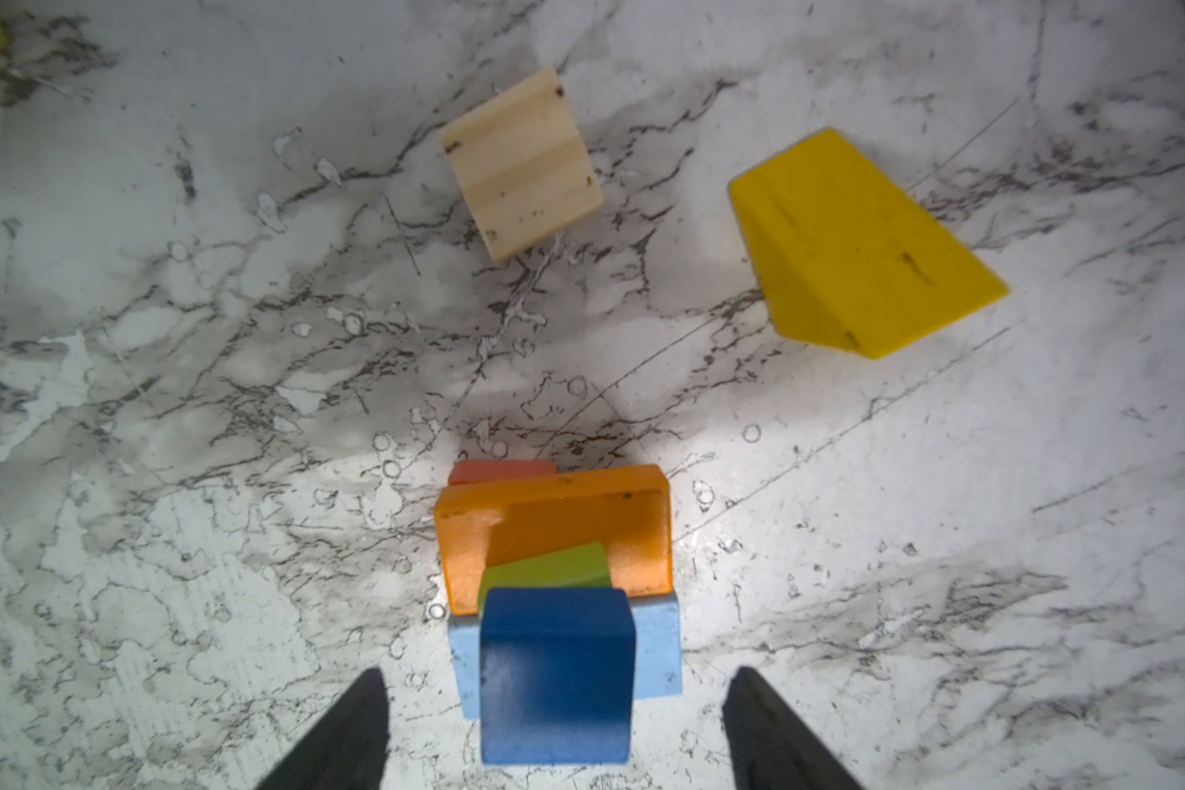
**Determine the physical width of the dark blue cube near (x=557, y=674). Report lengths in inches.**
About 1.2 in

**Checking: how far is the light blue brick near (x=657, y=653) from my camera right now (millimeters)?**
About 127 mm

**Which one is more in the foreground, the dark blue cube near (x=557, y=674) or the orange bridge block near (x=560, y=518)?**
The dark blue cube

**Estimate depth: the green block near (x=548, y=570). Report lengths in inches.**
About 4.4 in

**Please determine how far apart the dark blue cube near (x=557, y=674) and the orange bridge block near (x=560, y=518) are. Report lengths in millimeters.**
About 34 mm

